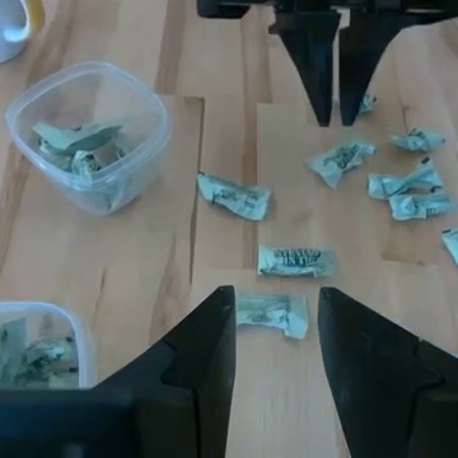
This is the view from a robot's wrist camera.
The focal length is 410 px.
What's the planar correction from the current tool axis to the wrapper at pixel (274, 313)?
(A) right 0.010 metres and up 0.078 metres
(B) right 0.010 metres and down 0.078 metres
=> (B) right 0.010 metres and down 0.078 metres
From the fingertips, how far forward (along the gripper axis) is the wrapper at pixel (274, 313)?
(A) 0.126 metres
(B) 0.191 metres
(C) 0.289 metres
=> (A) 0.126 metres
